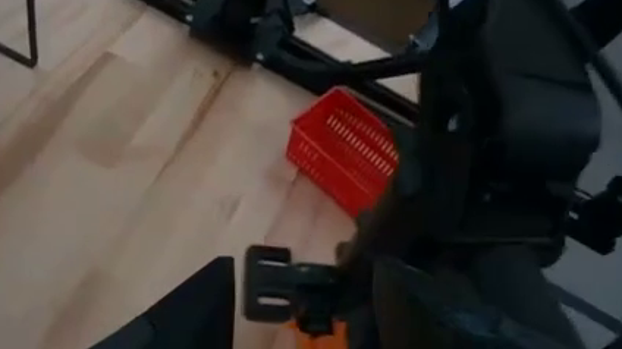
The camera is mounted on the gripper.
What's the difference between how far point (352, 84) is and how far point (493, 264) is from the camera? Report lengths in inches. 18.5
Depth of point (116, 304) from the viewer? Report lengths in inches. 16.2
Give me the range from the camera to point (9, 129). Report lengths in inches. 18.2
